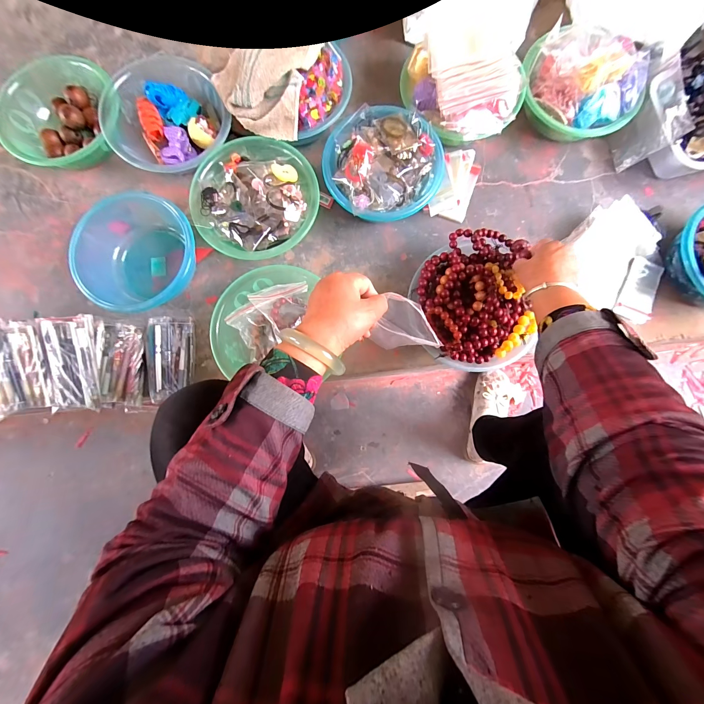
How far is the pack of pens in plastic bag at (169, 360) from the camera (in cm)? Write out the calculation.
Opposite edges: (159, 316), (159, 403)
True size ≈ 16.7 cm
Size in the image = 403 - 316 = 87 px
Focal length ≈ 300 px
Depth = focal length · true size / size in the image = 300 · 16.7 / 87 = 57.6 cm
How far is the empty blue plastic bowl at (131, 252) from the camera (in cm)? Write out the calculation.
Opposite edges: (67, 252), (195, 252)
True size ≈ 24.4 cm
Size in the image = 195 - 67 = 128 px
Depth = focal length · true size / size in the image = 300 · 24.4 / 128 = 57.2 cm
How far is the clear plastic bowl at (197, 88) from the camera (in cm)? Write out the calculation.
Opposite edges: (98, 114), (230, 114)
True size ≈ 27.0 cm
Size in the image = 230 - 98 = 132 px
Depth = focal length · true size / size in the image = 300 · 27.0 / 132 = 61.4 cm
